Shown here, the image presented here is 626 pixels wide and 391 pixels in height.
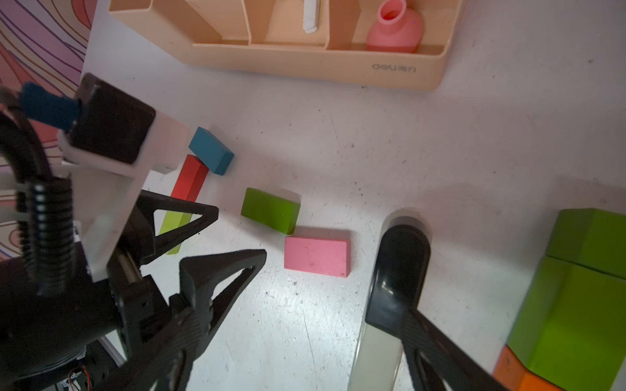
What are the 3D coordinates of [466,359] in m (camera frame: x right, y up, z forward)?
(0.048, -0.045, 0.064)

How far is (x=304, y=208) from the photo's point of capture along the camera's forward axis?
22.2 cm

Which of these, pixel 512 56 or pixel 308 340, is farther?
pixel 308 340

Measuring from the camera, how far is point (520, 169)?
0.16 metres

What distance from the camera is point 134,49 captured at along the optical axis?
0.38m

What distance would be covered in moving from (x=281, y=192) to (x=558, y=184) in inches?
8.40

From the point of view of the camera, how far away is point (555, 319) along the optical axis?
122 mm

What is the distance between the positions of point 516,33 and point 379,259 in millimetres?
189

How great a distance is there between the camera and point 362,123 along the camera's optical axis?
0.20 metres

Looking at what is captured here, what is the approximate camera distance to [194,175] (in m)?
0.27

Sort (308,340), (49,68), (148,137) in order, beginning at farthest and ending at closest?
(49,68) → (308,340) → (148,137)

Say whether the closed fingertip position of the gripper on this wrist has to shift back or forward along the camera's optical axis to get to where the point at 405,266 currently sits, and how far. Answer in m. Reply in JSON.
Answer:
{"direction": "forward", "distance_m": 0.032}

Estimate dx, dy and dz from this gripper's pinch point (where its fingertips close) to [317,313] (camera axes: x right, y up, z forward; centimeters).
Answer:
(1.2, -5.5, 11.3)

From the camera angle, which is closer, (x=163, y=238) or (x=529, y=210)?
(x=529, y=210)

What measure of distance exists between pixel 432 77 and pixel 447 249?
120mm

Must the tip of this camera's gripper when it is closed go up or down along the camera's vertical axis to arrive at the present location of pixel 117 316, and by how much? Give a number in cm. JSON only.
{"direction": "down", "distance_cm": 1.9}

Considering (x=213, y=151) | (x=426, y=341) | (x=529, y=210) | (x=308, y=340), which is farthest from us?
(x=213, y=151)

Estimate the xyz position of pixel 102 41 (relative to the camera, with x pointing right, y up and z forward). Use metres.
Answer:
(-0.396, 0.284, 0.432)

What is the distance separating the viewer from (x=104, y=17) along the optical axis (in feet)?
1.44

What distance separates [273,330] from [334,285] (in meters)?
0.08

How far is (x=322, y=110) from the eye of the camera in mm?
222

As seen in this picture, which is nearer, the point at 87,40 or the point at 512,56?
the point at 512,56

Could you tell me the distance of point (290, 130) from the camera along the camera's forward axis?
236mm

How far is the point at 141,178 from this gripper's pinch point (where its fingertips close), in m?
0.11

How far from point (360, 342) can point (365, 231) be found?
81 millimetres

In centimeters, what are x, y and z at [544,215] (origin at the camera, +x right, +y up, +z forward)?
(16.4, -1.3, 14.8)

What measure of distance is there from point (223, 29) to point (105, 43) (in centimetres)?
37.0
